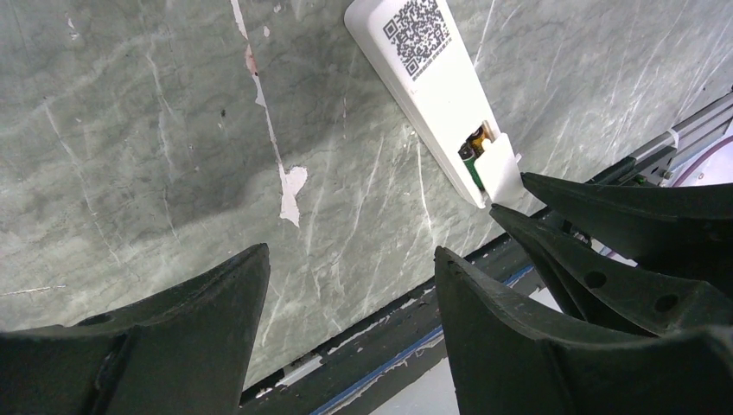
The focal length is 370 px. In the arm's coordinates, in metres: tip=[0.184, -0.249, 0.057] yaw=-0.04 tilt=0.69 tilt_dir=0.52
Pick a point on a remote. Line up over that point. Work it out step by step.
Remote: at (423, 78)
Spot straight below the gripper: (297, 202)
Error right in the picture: about 0.053 m
Error up in the picture: about 0.057 m
Picture right, in the arm's axes = (cos(yaw), sin(yaw)) = (cos(-0.04), sin(-0.04)) = (0.999, -0.040)
Picture up, in the arm's axes = (-sin(yaw), cos(yaw)) = (0.040, 0.999)
Move = error right * picture right + error up * picture up = 0.053 * (0.999, -0.040) + 0.057 * (0.040, 0.999) = (0.055, 0.055) m
Goal = tip + move = (0.184, -0.249) + (0.055, 0.055) = (0.239, -0.194) m
Distance to move = sqrt(0.055^2 + 0.055^2) = 0.078 m
Lined up already (within 0.02 m)? 0.078 >= 0.02, so no
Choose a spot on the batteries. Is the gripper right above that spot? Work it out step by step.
Batteries: at (470, 153)
Spot straight below the gripper: (297, 202)
Error right in the picture: about 0.096 m
Error up in the picture: about 0.012 m
Picture right, in the arm's axes = (cos(yaw), sin(yaw)) = (cos(-0.04), sin(-0.04)) = (0.999, -0.040)
Picture up, in the arm's axes = (-sin(yaw), cos(yaw)) = (0.040, 0.999)
Move = error right * picture right + error up * picture up = 0.096 * (0.999, -0.040) + 0.012 * (0.040, 0.999) = (0.096, 0.008) m
Goal = tip + move = (0.184, -0.249) + (0.096, 0.008) = (0.280, -0.241) m
Distance to move = sqrt(0.096^2 + 0.008^2) = 0.096 m
Lined up (within 0.02 m)? 0.096 >= 0.02, so no
